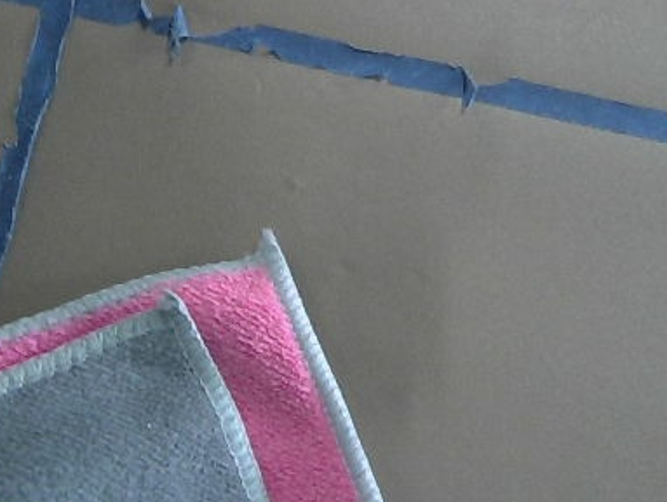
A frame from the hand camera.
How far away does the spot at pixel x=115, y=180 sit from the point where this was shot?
The range from the camera to the spot at pixel x=115, y=180 is 9.4 in.
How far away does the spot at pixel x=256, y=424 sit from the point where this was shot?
The range from the camera to the spot at pixel x=256, y=424 is 9.3 in.
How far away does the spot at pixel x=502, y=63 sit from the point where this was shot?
The range from the camera to the spot at pixel x=502, y=63 is 9.9 in.
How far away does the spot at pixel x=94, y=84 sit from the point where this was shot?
The range from the camera to the spot at pixel x=94, y=84 is 9.5 in.
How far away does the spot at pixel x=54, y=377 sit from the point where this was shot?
The range from the camera to the spot at pixel x=54, y=377 is 8.9 in.
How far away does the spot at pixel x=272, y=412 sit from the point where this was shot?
The range from the camera to the spot at pixel x=272, y=412 is 9.3 in.
